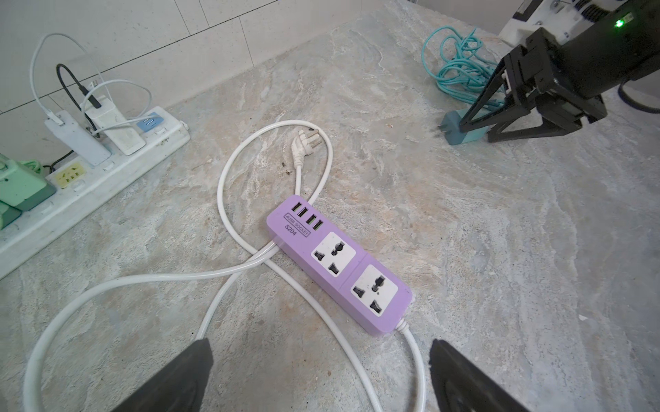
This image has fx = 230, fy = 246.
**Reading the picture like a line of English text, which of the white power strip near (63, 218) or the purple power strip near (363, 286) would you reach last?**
The purple power strip.

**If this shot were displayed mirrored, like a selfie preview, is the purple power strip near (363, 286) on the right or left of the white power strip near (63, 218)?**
Left.

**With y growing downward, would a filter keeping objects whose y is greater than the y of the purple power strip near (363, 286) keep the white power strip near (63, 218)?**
No.

